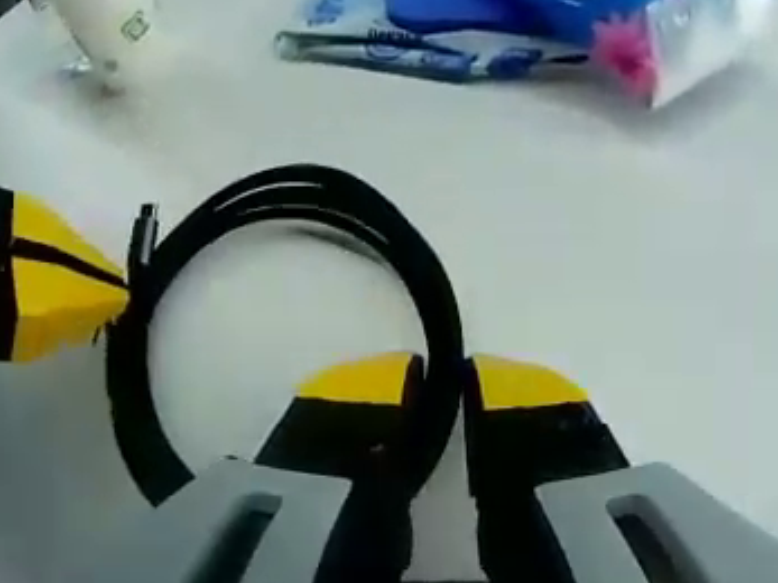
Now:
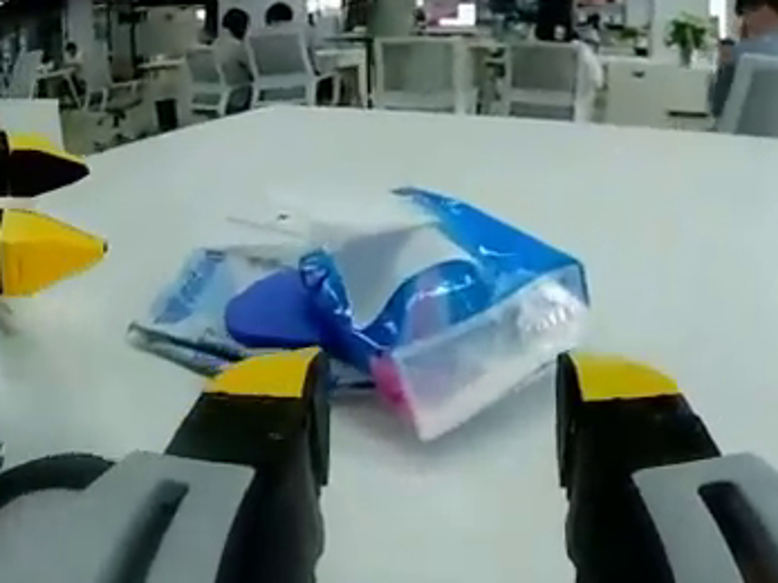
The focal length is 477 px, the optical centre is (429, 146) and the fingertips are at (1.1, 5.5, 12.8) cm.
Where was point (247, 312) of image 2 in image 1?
[414, 0]
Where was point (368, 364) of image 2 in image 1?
[589, 32]
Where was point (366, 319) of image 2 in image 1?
out of view
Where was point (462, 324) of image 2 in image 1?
out of view
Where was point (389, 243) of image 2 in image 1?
out of view
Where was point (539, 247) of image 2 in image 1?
out of view
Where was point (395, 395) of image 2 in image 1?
[628, 59]
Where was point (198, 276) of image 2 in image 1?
out of view
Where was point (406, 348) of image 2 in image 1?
[658, 3]
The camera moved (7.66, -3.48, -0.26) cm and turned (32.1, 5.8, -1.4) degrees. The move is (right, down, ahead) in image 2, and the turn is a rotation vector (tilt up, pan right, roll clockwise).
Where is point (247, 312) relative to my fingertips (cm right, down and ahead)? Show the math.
Same point in image 1: (414, 0)
Lens distortion: too large to triangulate
Depth ≈ 26.6 cm
Right of the camera ≈ -11.2 cm
Down from the camera ≈ 10.2 cm
Offset = (right, down, depth) - fingertips = (-11.2, 10.2, 26.6) - (1.1, 5.5, 12.8) = (-12.3, 4.7, 13.8) cm
Is that point where the fingertips would close? no
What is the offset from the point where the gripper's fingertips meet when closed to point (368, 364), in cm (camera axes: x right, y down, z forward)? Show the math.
Same point in image 1: (589, 32)
Lens distortion: too large to triangulate
Depth ≈ 20.5 cm
Right of the camera ≈ -2.8 cm
Down from the camera ≈ 10.2 cm
Offset = (right, down, depth) - fingertips = (-2.8, 10.2, 20.5) - (1.1, 5.5, 12.8) = (-3.9, 4.7, 7.7) cm
Is that point where the fingertips would close? no
